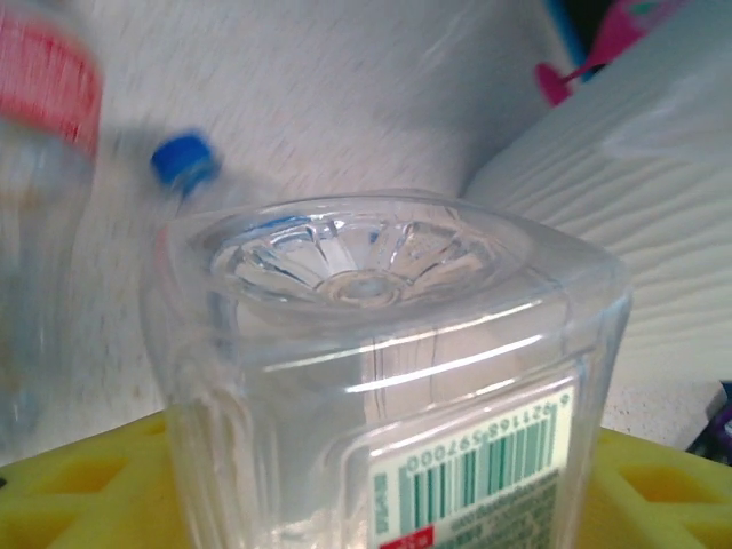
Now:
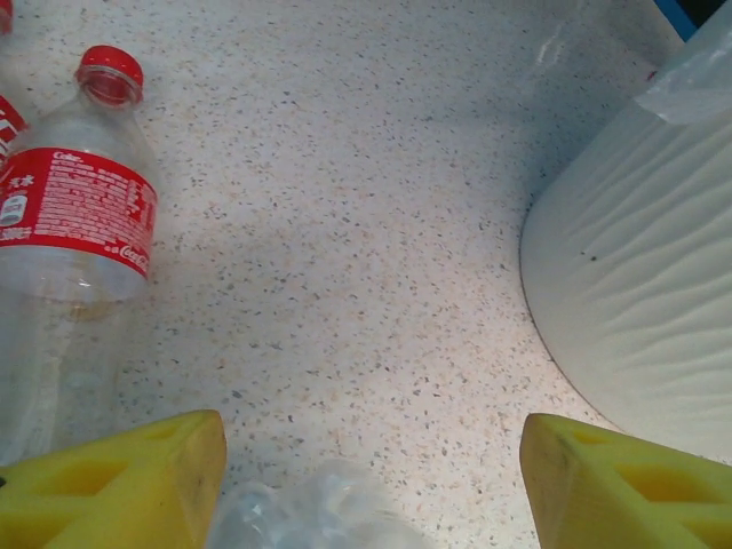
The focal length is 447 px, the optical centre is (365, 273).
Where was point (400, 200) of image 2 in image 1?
[330, 136]
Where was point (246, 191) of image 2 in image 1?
[184, 103]
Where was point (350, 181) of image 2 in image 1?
[285, 111]
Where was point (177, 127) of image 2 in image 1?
[109, 24]
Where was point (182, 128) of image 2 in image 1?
[114, 26]
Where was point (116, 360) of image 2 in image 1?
[50, 252]
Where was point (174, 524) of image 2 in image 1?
on the gripper
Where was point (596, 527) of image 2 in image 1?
on the gripper
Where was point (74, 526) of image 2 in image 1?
on the gripper
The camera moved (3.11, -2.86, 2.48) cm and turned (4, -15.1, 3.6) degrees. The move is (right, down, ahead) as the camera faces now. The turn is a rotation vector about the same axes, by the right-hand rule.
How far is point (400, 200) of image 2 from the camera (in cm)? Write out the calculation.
Same point in image 1: (330, 136)
Lens distortion: small
Corrected for the turn = (330, 136) rotated by (-4, 15.1, -3.6) degrees = (441, 167)
Disparity in x = 441 - 400 = 41 px
Pixels from centre = 441 - 365 = 76 px
Depth = (focal length * move right - pixels from centre * move ahead) / disparity = (447 * 3.11 - 76 * 2.48) / 41 = (1390.17 - 188.48) / 41 = 1201.69 / 41 = 29.3 cm
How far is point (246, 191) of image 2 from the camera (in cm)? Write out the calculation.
Same point in image 1: (184, 103)
Lens distortion: small
Corrected for the turn = (184, 103) rotated by (-4, 15.1, -3.6) degrees = (305, 155)
Disparity in x = 305 - 246 = 59 px
Pixels from centre = 305 - 365 = -60 px
Depth = (focal length * move right - pixels from centre * move ahead) / disparity = (447 * 3.11 - (-60) * 2.48) / 59 = (1390.17 - (-148.8)) / 59 = 1538.97 / 59 = 26.1 cm
